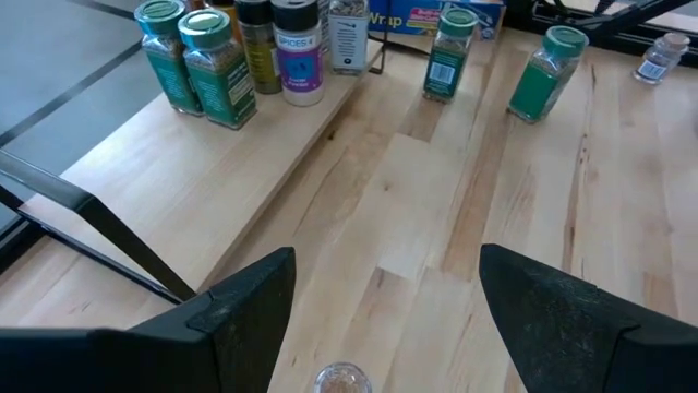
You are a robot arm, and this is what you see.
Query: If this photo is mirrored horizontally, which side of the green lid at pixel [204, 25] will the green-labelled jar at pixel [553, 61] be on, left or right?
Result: left
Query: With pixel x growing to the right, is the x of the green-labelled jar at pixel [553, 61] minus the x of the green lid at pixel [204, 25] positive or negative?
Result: positive
